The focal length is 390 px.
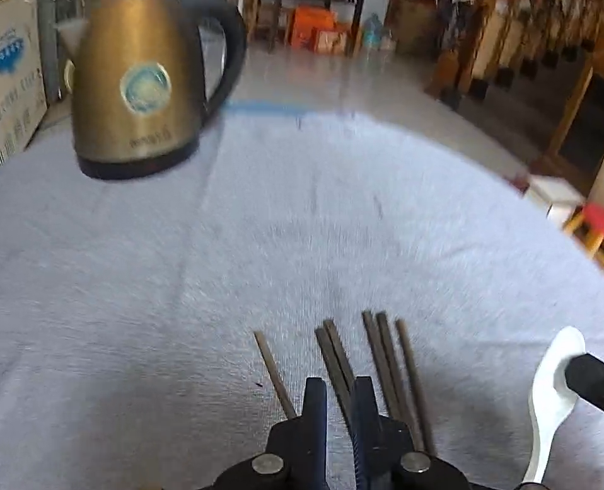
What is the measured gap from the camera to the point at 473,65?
2627 mm

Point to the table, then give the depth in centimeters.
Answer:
(81, 298), 26.7 centimeters

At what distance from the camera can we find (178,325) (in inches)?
10.25

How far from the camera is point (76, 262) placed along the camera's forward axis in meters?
0.294

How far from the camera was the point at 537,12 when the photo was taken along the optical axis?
2.389 m

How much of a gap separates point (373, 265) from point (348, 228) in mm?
51

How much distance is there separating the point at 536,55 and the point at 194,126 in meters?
3.492

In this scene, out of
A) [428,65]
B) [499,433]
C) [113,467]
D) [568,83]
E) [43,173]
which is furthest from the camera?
[428,65]

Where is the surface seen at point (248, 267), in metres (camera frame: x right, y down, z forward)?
(-0.044, 0.018, 0.312)

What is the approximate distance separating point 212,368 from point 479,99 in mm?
3055

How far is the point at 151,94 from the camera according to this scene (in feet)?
1.162

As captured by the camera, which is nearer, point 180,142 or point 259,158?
point 180,142

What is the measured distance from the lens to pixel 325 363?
25.0cm

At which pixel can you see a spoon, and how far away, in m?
(554, 393), 0.149 m

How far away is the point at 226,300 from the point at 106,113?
0.792 ft

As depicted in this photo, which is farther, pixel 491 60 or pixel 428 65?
pixel 428 65

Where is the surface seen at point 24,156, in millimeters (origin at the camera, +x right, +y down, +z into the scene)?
(-392, -136, 434)

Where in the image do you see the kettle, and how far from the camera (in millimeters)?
[144, 78], 343 millimeters

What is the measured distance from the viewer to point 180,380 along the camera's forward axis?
22.8 centimetres

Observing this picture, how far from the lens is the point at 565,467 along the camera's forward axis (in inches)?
7.57
